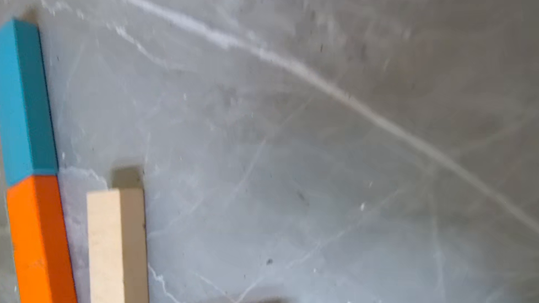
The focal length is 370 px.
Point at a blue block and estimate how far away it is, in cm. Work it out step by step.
Location: (19, 80)
Endpoints: (11, 20), (32, 175)
Span in the image = sqrt((32 - 11)^2 + (175 - 20)^2) = 156 px
Real span ≈ 9.2 cm
Distance = focal length * real span / span in the image = 370 * 9.2 / 156 = 21.8 cm
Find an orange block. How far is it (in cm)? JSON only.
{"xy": [44, 282], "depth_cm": 20.4}
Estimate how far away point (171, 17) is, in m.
0.186
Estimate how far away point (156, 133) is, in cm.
18.8
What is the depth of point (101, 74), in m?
0.209
